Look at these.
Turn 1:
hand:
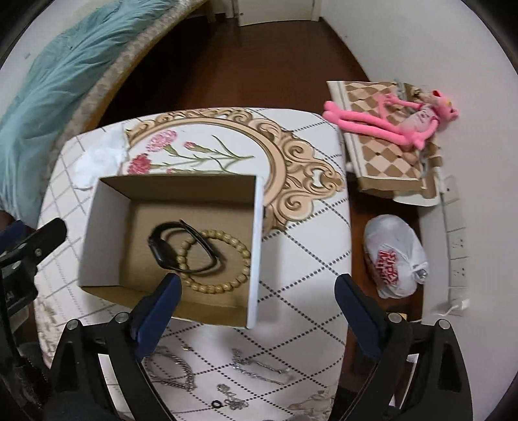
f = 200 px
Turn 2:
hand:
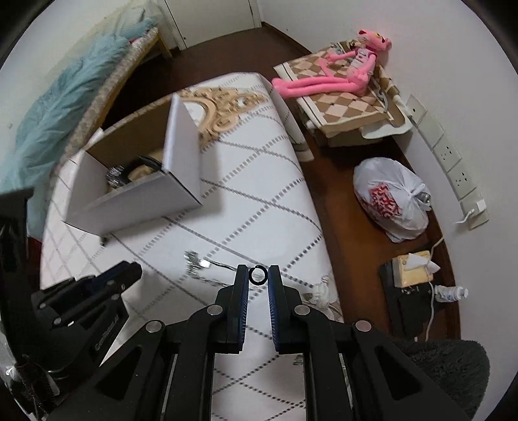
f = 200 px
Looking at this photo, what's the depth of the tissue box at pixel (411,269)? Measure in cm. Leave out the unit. 44.0
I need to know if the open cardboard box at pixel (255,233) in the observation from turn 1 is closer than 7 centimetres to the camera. no
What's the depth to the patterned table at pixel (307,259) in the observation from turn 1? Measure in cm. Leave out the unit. 21.0
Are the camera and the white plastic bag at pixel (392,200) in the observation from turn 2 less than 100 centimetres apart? yes
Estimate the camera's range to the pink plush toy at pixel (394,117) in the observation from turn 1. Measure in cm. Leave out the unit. 54.0
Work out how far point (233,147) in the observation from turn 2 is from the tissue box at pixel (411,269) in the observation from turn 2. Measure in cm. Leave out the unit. 57.0
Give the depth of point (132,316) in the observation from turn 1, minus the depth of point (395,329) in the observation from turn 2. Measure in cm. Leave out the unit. -37.9
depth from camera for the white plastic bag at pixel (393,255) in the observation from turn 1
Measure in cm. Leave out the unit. 48.0
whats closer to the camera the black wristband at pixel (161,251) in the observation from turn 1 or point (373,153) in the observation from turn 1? black wristband at pixel (161,251) in the observation from turn 1
